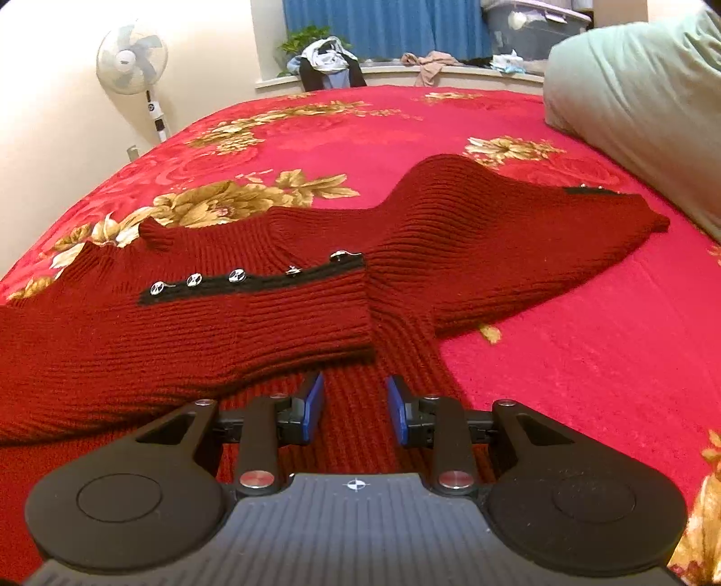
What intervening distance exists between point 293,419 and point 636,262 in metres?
0.344

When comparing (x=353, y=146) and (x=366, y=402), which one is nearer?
(x=366, y=402)

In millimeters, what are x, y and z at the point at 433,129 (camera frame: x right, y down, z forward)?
(146, -331, 577)

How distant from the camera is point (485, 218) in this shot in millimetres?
265

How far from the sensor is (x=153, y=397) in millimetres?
157

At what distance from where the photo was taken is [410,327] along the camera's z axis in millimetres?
186

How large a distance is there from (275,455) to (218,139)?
0.821 meters

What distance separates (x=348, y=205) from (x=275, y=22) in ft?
6.955

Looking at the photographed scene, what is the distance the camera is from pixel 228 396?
0.169 meters

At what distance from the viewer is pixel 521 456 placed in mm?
61

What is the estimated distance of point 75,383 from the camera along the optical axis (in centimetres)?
16.3

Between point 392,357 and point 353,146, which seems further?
point 353,146

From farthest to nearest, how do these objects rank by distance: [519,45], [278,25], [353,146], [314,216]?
[278,25] → [519,45] → [353,146] → [314,216]

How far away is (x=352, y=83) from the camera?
1462 millimetres

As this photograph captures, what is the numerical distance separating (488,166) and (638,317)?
0.314 metres

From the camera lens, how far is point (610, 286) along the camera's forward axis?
0.227 metres

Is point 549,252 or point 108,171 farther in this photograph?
point 108,171

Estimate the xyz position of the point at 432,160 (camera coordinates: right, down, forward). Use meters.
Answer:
(0.066, -0.123, 0.270)

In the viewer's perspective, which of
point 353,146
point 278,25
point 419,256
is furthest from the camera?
point 278,25

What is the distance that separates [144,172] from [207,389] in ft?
2.191

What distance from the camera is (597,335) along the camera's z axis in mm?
190

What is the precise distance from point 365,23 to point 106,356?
2.453 metres

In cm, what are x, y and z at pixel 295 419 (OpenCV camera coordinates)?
(-1.8, 3.4, 9.3)
